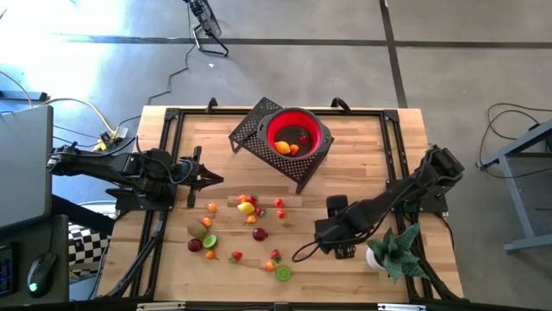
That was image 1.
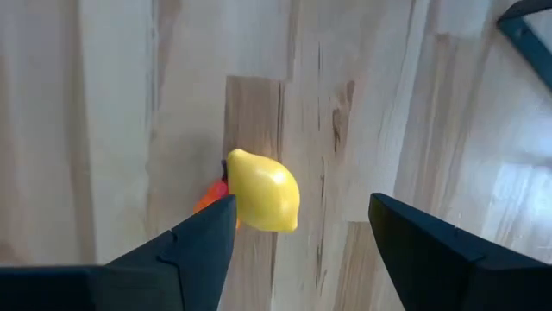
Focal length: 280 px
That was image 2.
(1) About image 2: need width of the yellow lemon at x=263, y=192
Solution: 43 millimeters.
